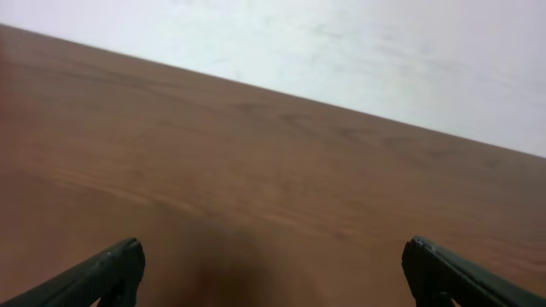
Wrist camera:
> Quick one: pixel x=184, y=66 nearer the lens than pixel x=473, y=236?
Nope
> What is the depth value of pixel x=424, y=158?
54.1 cm
> How far away from the viewer does pixel x=308, y=193 sit?
39.2 cm
> the camera and pixel x=211, y=53 less than 80 cm apart?
Yep
> From where this photo was taken, how far away is pixel x=333, y=74?
56.8 cm
> What's the camera's distance to pixel x=88, y=278?
6.6 cm
> How much is the distance from pixel x=333, y=74 to pixel x=308, y=193?
28.9 cm
